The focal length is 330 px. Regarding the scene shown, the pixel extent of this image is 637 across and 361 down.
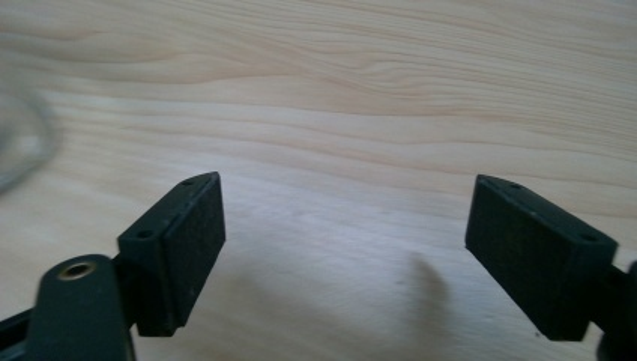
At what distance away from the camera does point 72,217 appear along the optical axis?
128 mm

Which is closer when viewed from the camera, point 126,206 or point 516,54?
point 126,206

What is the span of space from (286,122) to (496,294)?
0.114m

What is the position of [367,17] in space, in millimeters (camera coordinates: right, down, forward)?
(31, -101, 202)

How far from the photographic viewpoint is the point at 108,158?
0.142 m

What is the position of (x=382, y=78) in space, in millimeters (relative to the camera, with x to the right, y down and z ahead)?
(34, -54, 174)

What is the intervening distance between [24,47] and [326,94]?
6.48 inches

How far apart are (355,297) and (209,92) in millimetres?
120

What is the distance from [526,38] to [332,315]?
8.03 inches

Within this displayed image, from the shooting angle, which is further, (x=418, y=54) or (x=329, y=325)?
(x=418, y=54)

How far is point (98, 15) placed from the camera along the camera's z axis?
7.56 inches

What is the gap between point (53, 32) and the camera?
183 mm

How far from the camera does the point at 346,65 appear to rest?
0.586ft

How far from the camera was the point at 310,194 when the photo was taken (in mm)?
138

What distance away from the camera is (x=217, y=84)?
0.550 ft

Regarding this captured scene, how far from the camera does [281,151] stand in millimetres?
149

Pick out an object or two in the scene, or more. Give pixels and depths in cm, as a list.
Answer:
- blurred jar (20, 143): 14.2 cm

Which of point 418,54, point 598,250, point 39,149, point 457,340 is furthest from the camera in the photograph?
point 418,54
